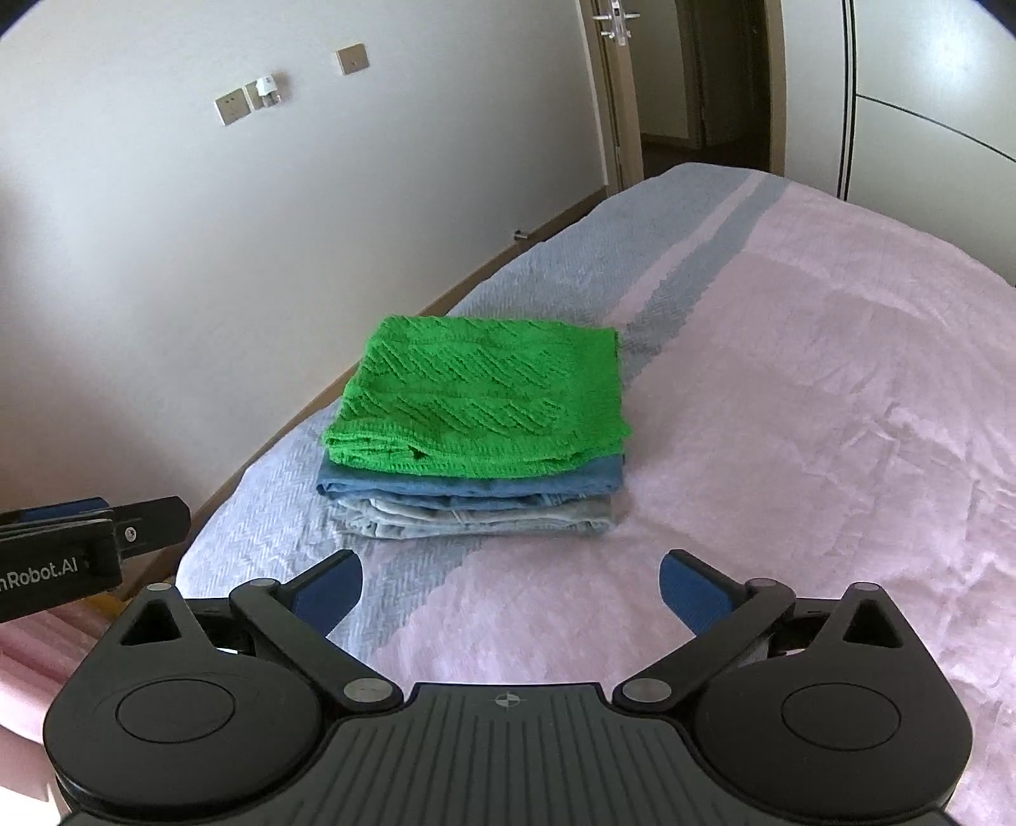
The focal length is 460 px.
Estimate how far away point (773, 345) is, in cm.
55.1
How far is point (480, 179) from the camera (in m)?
1.638
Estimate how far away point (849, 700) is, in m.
0.044
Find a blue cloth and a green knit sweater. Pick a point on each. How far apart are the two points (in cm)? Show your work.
Blue cloth: at (601, 477), depth ≈ 40.3 cm
Green knit sweater: at (442, 397), depth ≈ 43.4 cm
Difference across the image ≈ 16.1 cm
Depth difference = 43.4 - 40.3 = 3.1 cm
Distance = √(difference across the image² + depth difference²) = √(16.1² + 3.1²) = 16.4 cm
